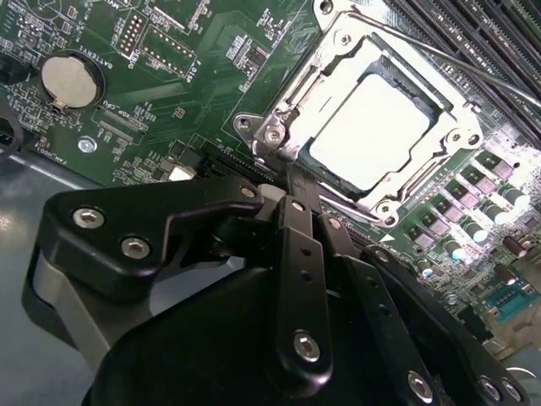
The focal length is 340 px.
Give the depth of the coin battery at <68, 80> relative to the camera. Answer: The coin battery at <68, 80> appears at a camera distance of 12.9cm.
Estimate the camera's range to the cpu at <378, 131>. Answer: The camera's distance to the cpu at <378, 131> comes out to 14.7cm.
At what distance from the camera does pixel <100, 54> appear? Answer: The distance between the lens and pixel <100, 54> is 13.0cm.
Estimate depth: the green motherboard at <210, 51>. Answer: The green motherboard at <210, 51> lies at roughly 13.3cm from the camera.
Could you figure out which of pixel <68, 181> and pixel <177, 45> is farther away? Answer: Of pixel <68, 181> and pixel <177, 45>, the more distant from the viewpoint is pixel <68, 181>.
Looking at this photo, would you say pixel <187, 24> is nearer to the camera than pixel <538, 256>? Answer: Yes.
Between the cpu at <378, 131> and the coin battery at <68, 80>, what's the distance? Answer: The cpu at <378, 131> and the coin battery at <68, 80> are 12.9cm apart.
